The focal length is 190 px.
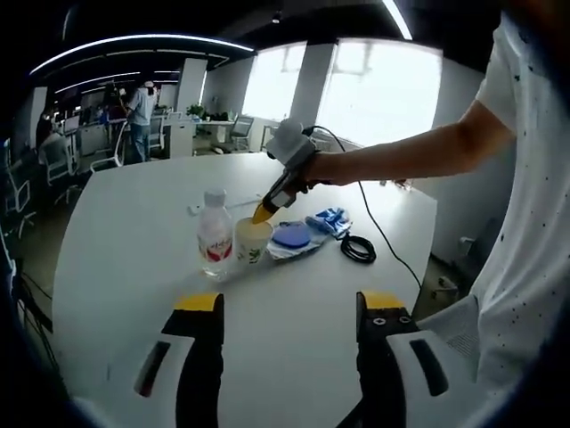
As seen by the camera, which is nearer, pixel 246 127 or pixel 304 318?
pixel 304 318

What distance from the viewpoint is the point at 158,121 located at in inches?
82.25

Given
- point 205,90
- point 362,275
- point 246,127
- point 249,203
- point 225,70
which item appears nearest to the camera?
point 362,275

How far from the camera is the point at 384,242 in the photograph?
578 millimetres

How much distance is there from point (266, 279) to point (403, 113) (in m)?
2.58

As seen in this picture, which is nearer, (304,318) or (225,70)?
(304,318)

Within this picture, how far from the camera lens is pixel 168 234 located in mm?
389

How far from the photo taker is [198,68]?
4.03 meters

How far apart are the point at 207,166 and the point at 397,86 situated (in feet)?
8.38

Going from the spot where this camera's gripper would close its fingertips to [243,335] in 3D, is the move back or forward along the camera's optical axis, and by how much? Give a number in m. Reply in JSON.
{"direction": "forward", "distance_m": 0.118}

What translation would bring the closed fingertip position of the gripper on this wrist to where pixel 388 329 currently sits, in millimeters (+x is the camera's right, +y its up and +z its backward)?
(48, -4, 59)

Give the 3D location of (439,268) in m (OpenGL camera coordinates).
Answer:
(1.920, -0.733, -1.767)

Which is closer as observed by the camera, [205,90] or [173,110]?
[173,110]

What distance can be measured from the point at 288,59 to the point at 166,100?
4286 mm

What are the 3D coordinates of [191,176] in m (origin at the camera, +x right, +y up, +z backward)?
(-0.414, 0.146, -0.701)

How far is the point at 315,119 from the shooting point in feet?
9.29

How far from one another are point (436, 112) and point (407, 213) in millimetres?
1787

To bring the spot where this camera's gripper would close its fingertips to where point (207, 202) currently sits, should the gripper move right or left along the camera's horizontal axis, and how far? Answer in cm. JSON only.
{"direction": "left", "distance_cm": 11.7}

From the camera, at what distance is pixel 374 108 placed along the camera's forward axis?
2149mm

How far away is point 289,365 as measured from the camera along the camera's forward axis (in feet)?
0.69

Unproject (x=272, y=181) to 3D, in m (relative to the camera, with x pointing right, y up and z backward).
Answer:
(-0.082, 0.136, -0.829)

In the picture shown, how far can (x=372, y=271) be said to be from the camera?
43.7 centimetres

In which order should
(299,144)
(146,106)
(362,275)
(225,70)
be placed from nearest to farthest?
1. (299,144)
2. (362,275)
3. (146,106)
4. (225,70)

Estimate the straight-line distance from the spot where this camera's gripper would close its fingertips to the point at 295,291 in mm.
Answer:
247

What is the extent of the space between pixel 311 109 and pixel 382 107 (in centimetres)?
123.1

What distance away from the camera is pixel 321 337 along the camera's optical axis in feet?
0.86

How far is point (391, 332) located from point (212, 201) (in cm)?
25.2
